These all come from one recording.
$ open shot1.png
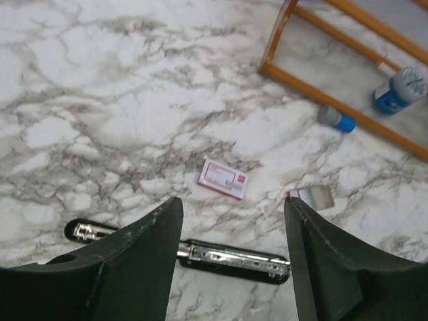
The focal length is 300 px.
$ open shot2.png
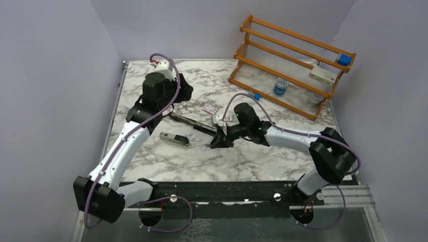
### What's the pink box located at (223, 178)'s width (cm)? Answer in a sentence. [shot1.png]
A grasp on the pink box located at (223, 178) requires a jaw opening of about 3.8 cm.

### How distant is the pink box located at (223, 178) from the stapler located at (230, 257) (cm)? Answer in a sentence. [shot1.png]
The 3D distance between the stapler located at (230, 257) and the pink box located at (223, 178) comes to 11.0 cm.

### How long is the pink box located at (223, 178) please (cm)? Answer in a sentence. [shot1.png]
Physically, the pink box located at (223, 178) is about 6.8 cm in length.

